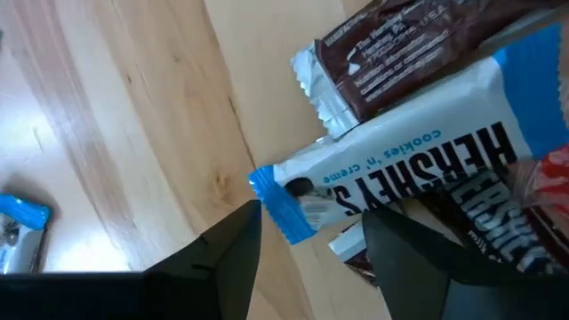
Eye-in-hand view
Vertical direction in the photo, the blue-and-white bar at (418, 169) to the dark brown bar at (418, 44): up.
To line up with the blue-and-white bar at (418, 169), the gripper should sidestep right.
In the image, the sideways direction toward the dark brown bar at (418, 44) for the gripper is right.
